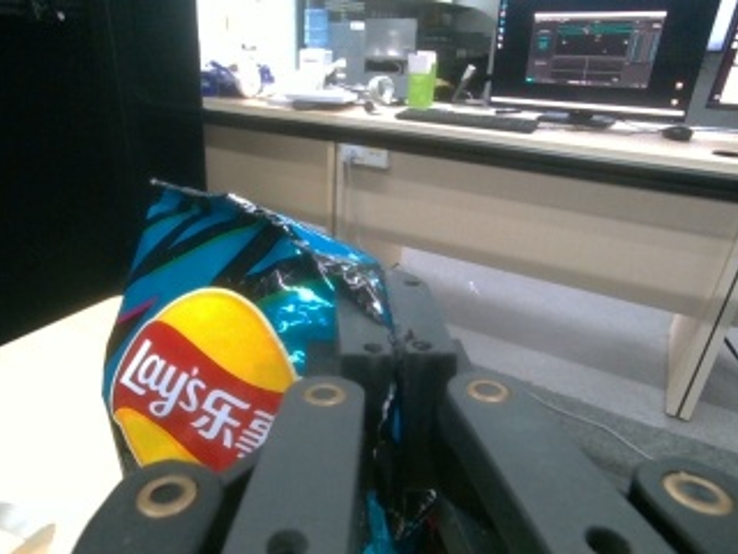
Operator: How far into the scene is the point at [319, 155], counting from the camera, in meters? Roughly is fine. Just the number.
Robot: 1.70
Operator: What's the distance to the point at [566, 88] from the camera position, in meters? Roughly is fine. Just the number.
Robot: 1.66
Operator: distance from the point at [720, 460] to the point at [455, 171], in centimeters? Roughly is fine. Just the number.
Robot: 106
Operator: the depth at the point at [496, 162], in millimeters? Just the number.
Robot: 941
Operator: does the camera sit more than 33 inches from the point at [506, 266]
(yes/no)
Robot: yes
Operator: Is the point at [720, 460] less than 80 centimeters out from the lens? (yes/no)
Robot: no
